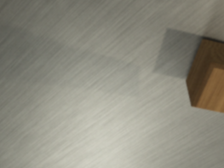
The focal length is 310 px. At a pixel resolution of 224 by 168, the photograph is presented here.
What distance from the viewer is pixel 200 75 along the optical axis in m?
0.132

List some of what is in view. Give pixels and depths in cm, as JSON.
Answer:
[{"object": "block", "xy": [222, 78], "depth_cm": 12.4}]

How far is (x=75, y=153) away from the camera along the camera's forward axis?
0.190 meters

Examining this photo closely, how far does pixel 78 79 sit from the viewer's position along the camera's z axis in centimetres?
15.9

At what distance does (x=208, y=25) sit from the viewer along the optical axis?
13.7 cm

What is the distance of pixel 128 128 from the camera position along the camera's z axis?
0.576ft
